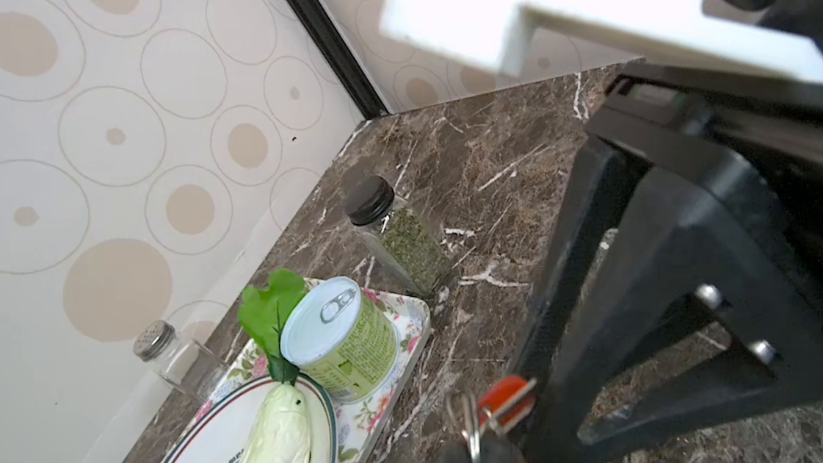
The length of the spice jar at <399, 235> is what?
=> about 11.0 cm
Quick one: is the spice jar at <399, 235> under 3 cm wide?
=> no
